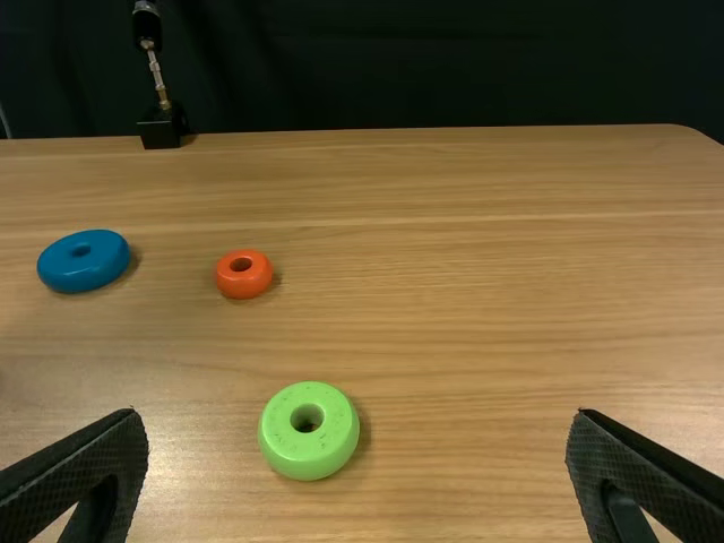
Question: Is the distance from the camera to the surface at 449,153 greater than the distance to the surface at 136,232?
Answer: yes

Question: What's the depth to the surface at 218,49?
Answer: 64.0 centimetres

Question: Of the two, the surface at 586,93 and the surface at 671,516, which one is farther back?
Answer: the surface at 586,93

Question: The surface at 311,45 — depth?
Answer: 63.2 centimetres

Question: Say how far the surface at 586,93 is from the surface at 671,516.
Answer: 72.7 centimetres

Question: Report the point-to-point distance between the surface at 311,45 and the surface at 136,232.
Answer: 39.5 centimetres

